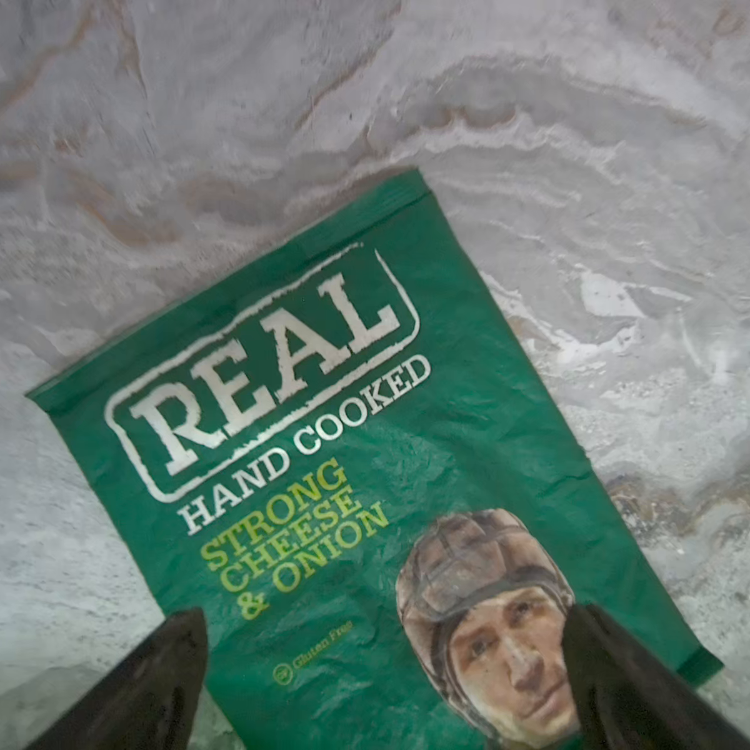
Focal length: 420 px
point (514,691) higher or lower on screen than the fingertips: lower
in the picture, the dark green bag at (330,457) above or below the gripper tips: above
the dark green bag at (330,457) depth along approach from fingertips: 0.09 m
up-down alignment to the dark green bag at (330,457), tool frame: 0.02 m down
